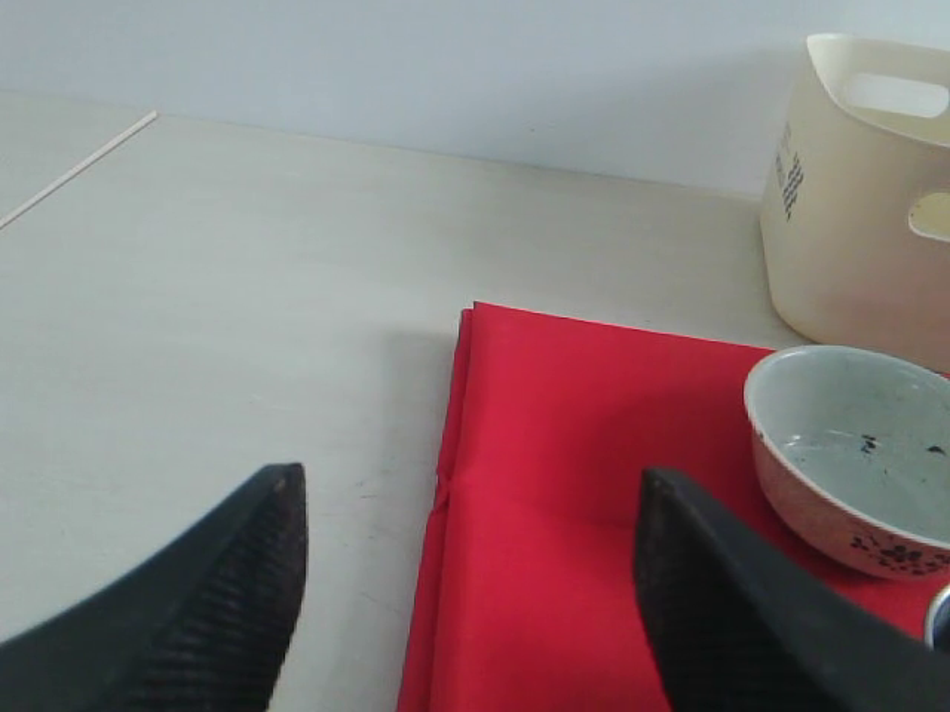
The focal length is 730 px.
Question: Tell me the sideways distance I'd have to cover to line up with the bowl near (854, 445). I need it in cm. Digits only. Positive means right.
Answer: 19

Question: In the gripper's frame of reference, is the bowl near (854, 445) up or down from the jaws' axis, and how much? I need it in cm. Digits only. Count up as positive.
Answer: -11

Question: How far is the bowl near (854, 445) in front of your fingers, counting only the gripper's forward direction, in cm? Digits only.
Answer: 22

